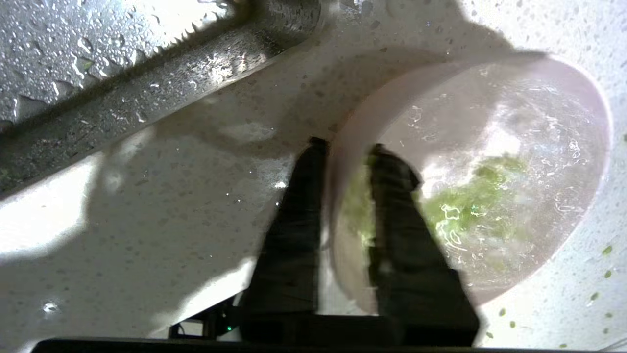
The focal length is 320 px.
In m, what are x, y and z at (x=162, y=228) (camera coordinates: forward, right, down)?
(0.162, -0.078, 0.024)

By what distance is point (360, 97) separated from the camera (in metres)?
0.162

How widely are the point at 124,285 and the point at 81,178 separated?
0.212 feet

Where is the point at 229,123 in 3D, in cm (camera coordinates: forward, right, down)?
(14.8, -4.1, -2.7)

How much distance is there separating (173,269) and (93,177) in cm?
6.4

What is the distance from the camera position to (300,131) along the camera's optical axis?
0.160 metres

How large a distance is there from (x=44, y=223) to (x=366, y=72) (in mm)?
165

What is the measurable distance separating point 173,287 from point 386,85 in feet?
0.524

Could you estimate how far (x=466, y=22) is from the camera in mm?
163

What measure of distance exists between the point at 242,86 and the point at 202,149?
3.5 centimetres

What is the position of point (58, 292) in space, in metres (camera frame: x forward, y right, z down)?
(0.162, -0.133, 0.057)

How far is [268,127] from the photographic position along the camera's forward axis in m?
0.155

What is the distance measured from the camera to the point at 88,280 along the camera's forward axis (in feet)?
0.537

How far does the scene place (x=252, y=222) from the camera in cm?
17.6

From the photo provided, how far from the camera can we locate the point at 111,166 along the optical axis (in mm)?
142

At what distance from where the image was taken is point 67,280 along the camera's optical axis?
160mm

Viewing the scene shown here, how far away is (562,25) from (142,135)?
0.228 meters

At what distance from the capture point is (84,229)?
15.1 centimetres
